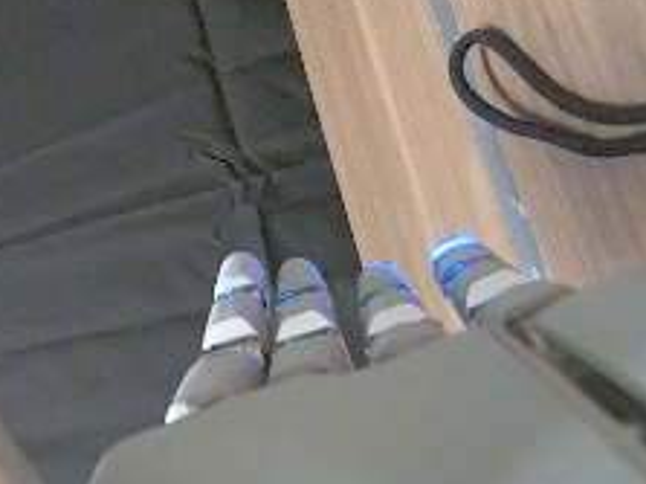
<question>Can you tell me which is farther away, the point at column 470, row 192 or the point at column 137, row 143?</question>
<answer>The point at column 137, row 143</answer>
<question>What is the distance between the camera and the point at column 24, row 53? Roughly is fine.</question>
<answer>65cm</answer>
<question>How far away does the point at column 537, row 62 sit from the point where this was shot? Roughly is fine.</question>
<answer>23cm</answer>
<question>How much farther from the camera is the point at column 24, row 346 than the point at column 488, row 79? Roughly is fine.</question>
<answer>35cm</answer>
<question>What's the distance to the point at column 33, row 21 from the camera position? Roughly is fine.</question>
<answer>66cm</answer>
